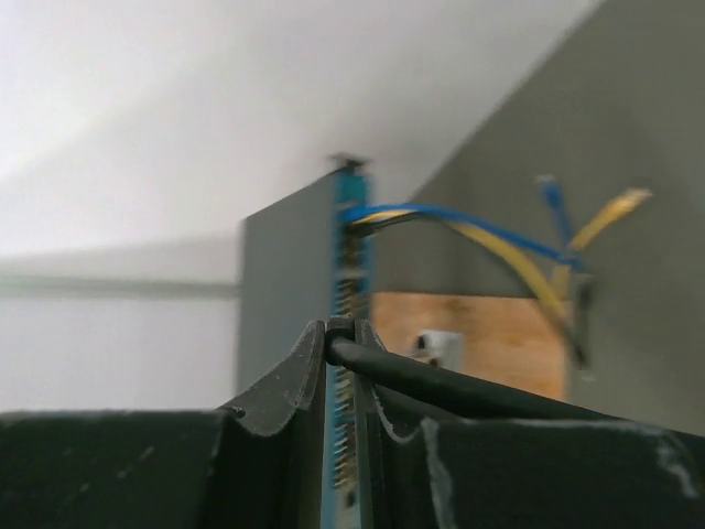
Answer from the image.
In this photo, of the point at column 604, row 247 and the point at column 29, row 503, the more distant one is the point at column 604, row 247.
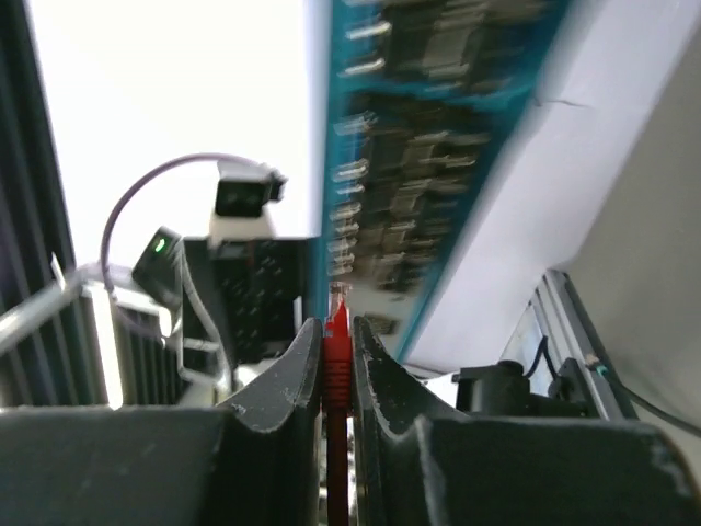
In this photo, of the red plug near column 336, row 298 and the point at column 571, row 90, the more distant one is the point at column 571, row 90.
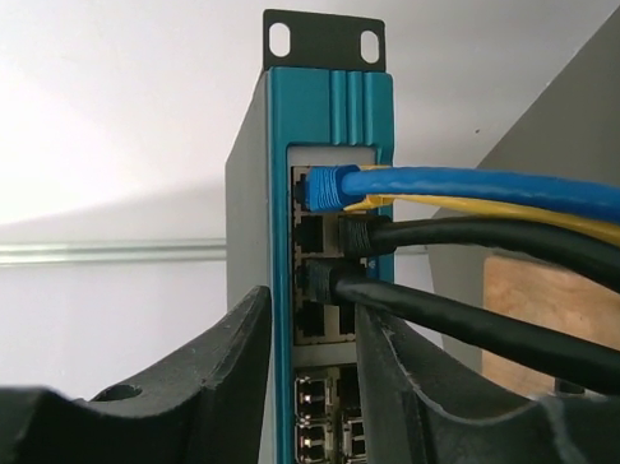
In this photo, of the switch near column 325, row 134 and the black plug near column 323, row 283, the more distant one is the switch.
